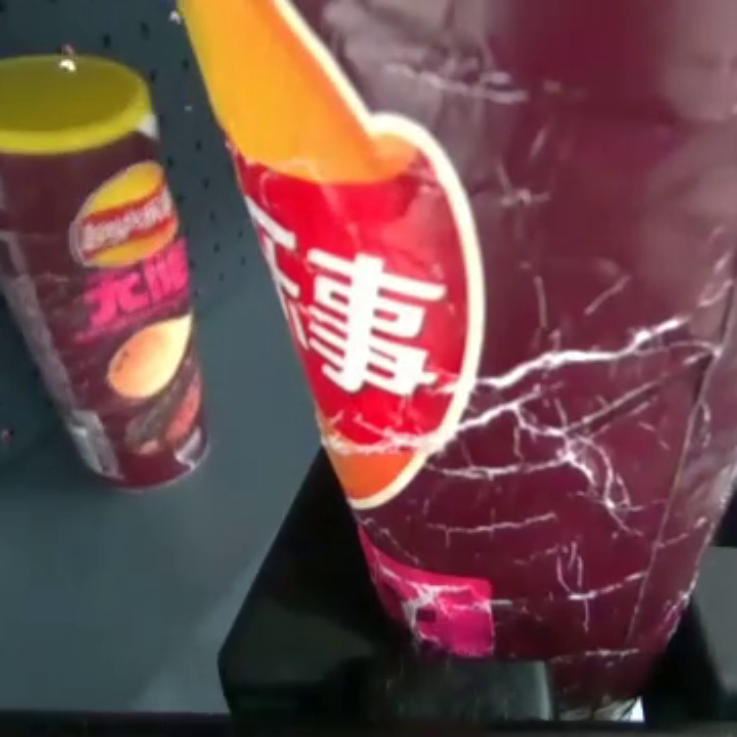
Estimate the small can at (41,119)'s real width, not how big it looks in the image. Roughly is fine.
7 centimetres wide.
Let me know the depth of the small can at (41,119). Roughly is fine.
The depth is 24 centimetres.
